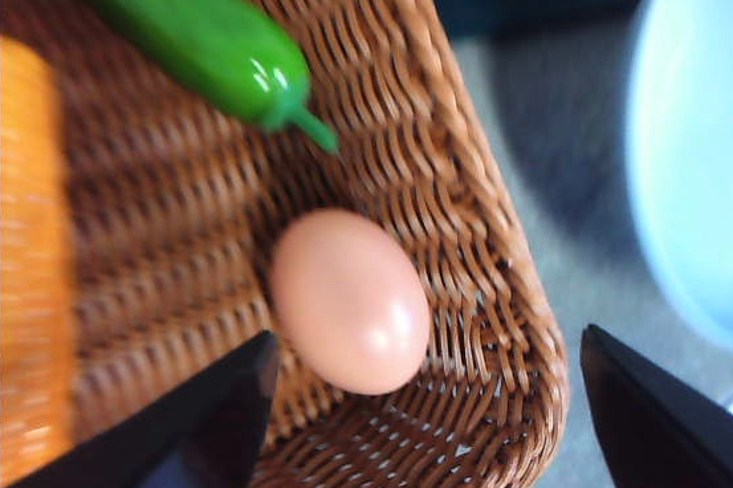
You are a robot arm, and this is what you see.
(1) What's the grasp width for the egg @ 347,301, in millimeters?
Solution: About 60mm, judging by the image.
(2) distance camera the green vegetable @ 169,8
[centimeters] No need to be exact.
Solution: I'd estimate 17cm.
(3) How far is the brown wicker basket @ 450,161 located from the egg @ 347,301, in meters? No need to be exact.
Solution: That's roughly 0.05m.
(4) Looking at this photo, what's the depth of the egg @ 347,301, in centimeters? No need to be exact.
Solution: 18cm.
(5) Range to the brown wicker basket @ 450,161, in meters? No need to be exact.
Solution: 0.19m or so.
